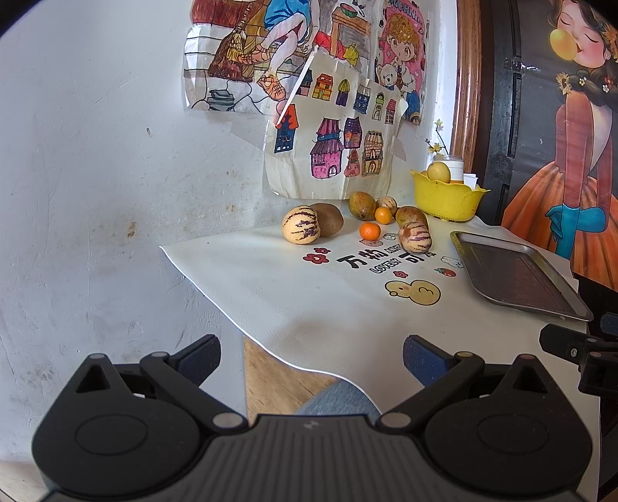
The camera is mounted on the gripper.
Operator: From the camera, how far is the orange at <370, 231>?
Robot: 17.0 inches
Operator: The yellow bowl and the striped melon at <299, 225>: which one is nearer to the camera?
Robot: the striped melon
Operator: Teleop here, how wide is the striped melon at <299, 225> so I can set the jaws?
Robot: 1.9 inches
